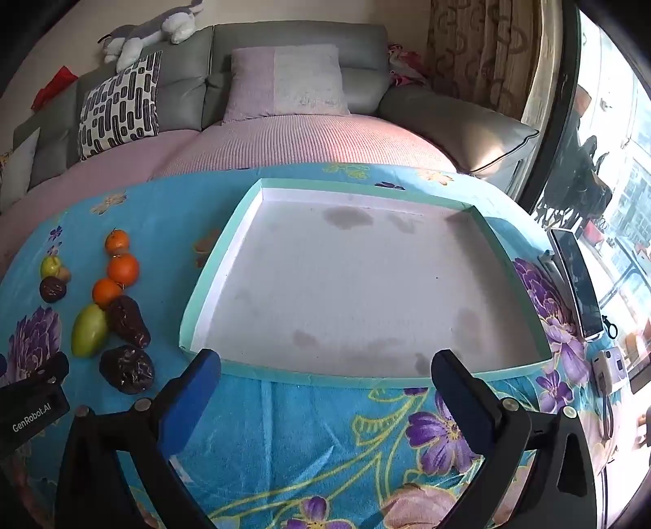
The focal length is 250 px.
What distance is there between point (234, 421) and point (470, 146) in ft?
2.602

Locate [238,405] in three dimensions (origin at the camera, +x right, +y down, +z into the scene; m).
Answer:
(-0.065, 0.096, 0.164)

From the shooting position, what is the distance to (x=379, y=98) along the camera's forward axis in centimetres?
101.3

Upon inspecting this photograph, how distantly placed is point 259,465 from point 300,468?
0.028 meters

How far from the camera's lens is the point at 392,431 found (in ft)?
0.498

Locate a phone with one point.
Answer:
(578, 281)

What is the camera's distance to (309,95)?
33.60 inches

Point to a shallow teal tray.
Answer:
(407, 381)

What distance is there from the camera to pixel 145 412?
0.056 metres

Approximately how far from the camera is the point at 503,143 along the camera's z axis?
50.3 centimetres

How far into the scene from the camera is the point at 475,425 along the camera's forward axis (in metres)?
0.063

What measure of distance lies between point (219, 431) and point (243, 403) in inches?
1.17

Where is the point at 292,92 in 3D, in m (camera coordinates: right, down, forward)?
(-0.136, -0.796, 0.836)

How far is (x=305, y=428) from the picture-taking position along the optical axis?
155mm

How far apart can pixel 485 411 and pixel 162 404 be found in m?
0.105

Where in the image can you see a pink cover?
(301,138)

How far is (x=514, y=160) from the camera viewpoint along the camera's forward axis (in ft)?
1.726
